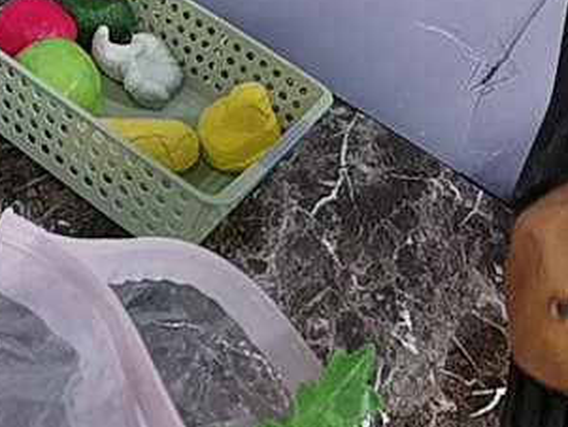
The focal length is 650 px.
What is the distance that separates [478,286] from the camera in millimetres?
606

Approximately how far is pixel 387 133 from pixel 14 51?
413 millimetres

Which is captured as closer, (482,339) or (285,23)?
(482,339)

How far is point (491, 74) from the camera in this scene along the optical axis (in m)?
0.726

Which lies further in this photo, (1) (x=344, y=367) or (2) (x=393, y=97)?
(2) (x=393, y=97)

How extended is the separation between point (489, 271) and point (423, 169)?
5.53 inches

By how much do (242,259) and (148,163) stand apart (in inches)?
4.82

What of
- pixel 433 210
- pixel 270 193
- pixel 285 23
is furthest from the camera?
pixel 285 23

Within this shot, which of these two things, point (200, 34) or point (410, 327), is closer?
point (410, 327)

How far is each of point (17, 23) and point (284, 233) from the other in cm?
28.6

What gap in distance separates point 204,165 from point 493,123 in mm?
389

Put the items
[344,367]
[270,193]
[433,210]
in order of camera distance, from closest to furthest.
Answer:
[344,367] < [270,193] < [433,210]

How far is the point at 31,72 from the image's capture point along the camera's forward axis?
0.427 meters

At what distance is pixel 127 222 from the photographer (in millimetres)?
468

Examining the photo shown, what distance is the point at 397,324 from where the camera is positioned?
0.527 m

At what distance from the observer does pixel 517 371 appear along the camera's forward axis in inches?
21.57

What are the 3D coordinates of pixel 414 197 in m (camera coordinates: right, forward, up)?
(0.134, 0.660, 0.017)

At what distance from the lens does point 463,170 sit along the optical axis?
810 millimetres

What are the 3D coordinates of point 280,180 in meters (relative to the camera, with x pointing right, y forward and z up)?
(-0.003, 0.591, 0.030)

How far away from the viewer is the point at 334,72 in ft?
2.621

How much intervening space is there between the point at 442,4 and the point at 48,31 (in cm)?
43.6

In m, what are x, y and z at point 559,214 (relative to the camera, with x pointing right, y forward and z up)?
(0.070, 0.154, 0.000)

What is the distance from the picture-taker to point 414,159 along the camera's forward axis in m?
0.710
